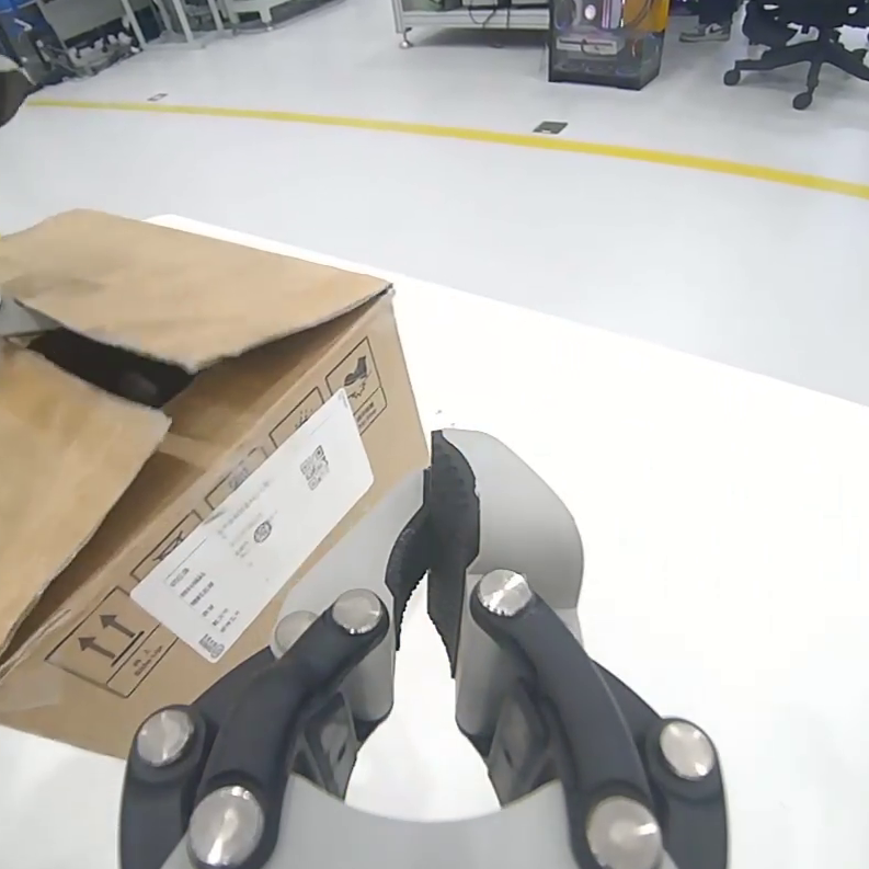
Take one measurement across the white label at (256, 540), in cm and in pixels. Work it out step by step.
Real size: about 12.8 cm
Endpoints: (171, 629), (359, 434)
Size in pixels = sqrt((359 - 171)^2 + (629 - 434)^2) = 271 px
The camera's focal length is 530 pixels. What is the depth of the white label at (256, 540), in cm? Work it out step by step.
Depth = focal length * real size / size in pixels = 530 * 12.8 / 271 = 25.0 cm
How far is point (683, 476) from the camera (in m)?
0.355
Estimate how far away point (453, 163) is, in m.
2.028
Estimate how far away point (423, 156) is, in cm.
210.7
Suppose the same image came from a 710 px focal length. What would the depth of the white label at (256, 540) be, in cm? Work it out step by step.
Depth = focal length * real size / size in pixels = 710 * 12.8 / 271 = 33.5 cm
